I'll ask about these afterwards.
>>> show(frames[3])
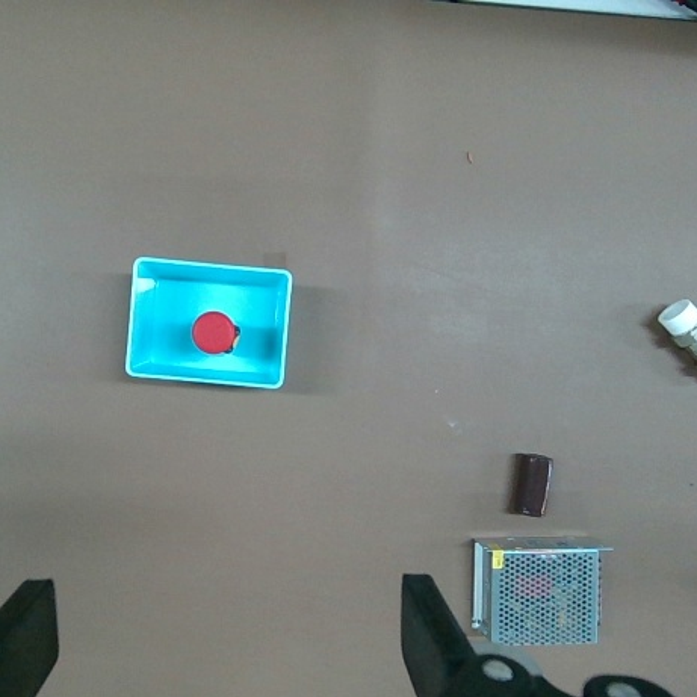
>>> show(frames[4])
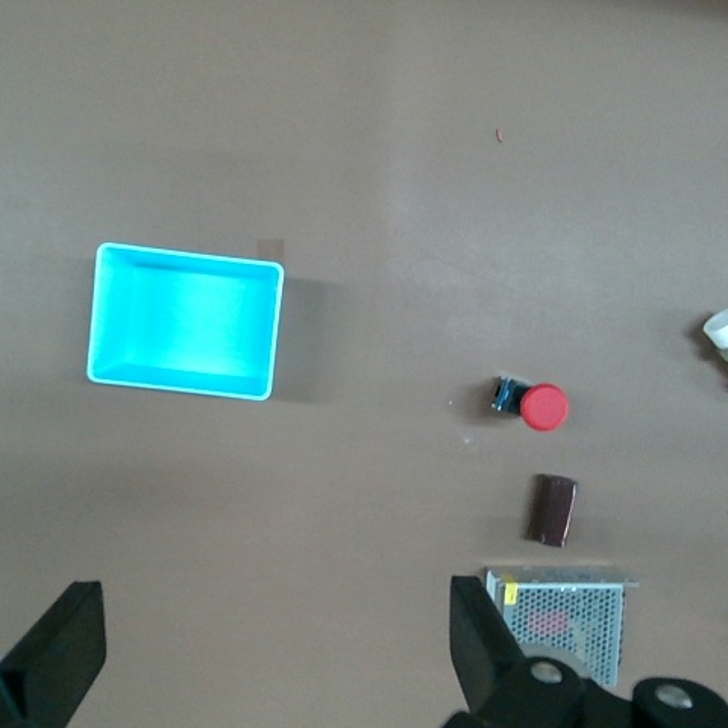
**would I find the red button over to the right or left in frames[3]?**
left

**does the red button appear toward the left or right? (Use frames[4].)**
right

